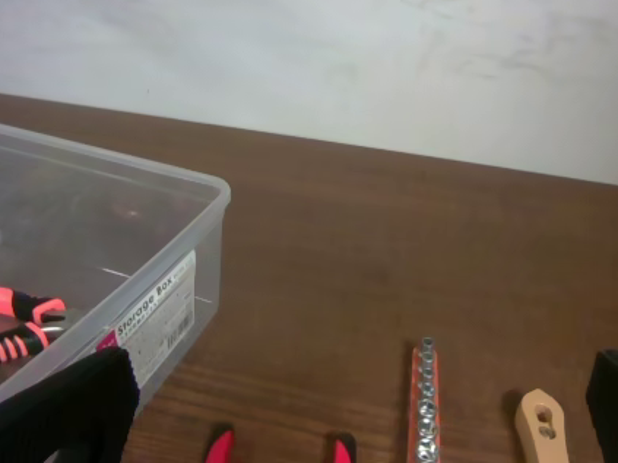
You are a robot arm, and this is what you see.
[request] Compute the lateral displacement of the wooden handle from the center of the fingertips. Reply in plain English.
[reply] The lateral move that lines the hand up with the wooden handle is 0.106m to the right.
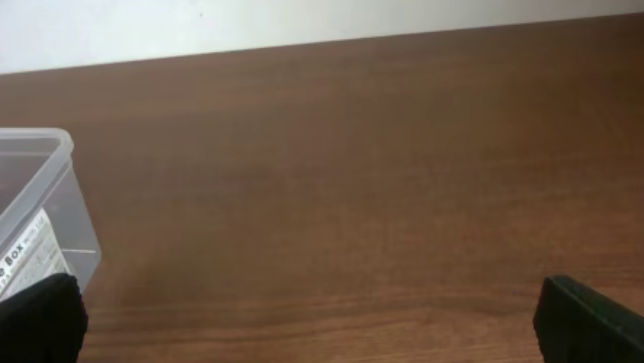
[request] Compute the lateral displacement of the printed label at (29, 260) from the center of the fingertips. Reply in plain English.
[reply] The lateral move that lines the hand up with the printed label at (29, 260) is 0.148m to the left.
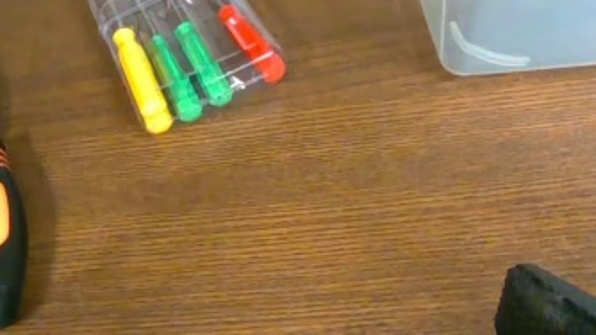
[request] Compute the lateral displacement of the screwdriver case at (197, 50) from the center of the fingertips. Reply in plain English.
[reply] The lateral move that lines the hand up with the screwdriver case is 0.015m to the left.
